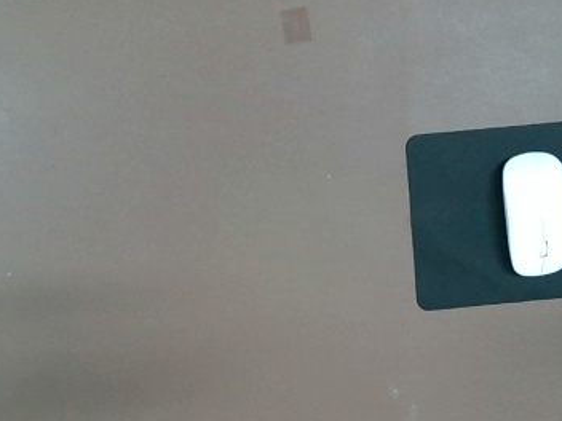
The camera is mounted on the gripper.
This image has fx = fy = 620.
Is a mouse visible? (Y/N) Y.
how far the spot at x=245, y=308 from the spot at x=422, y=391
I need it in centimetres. 18.5
